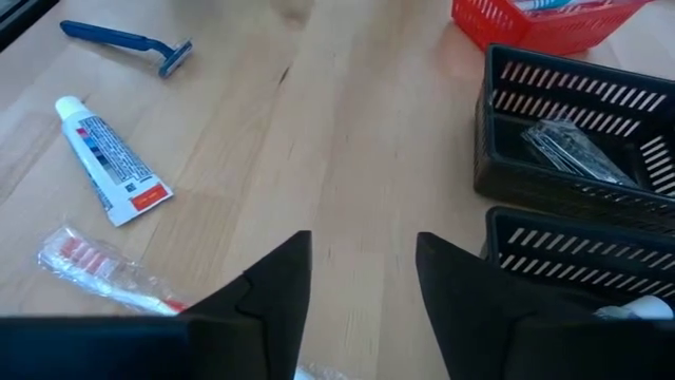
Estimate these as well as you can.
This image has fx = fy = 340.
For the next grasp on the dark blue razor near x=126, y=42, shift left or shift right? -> Left, as far as I can tell.
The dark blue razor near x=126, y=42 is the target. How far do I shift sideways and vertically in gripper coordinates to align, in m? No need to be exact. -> Shift 0.18 metres to the left and 0.07 metres up.
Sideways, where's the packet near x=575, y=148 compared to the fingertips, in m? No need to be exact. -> 0.17 metres to the right, roughly.
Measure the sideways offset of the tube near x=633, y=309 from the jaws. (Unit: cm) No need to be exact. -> 15 centimetres to the right, roughly.
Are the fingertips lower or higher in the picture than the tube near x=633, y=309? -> The fingertips are higher in the picture.
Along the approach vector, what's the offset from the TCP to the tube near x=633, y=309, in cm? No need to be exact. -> The tube near x=633, y=309: 5 centimetres.
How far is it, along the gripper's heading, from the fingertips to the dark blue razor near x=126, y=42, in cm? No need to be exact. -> I'd say 21 centimetres.
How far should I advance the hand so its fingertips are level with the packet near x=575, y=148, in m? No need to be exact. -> Approximately 0.16 metres.
